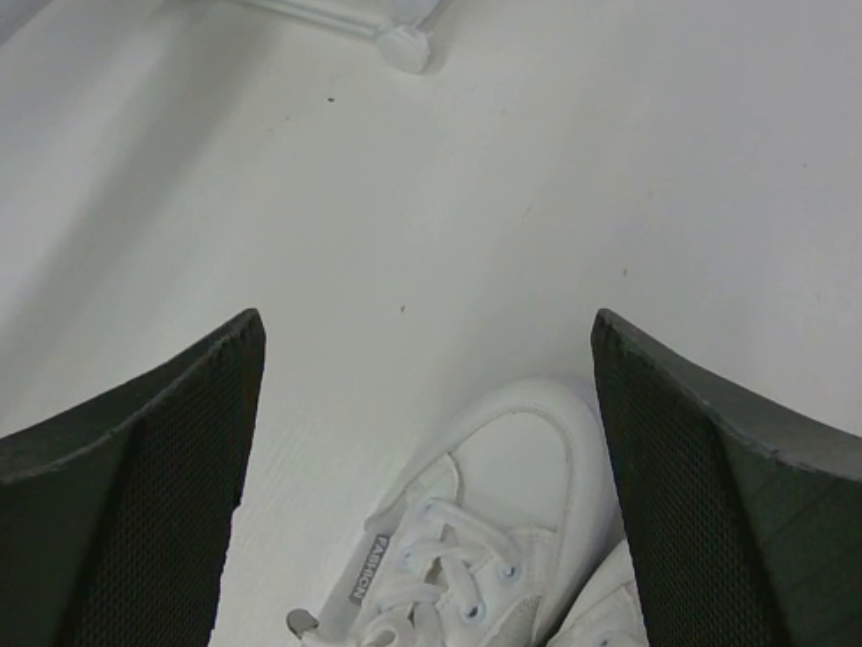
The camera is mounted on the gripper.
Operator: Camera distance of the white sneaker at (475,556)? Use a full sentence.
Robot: The white sneaker at (475,556) appears at a camera distance of 25.1 cm.
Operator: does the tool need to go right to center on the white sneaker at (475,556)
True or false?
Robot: true
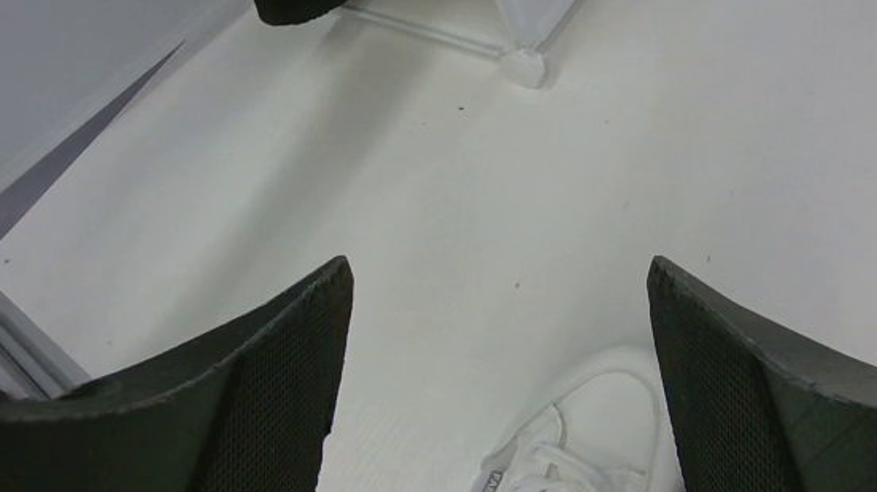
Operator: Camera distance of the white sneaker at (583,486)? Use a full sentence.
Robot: The white sneaker at (583,486) appears at a camera distance of 26.8 cm.
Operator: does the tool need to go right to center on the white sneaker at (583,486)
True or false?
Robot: true
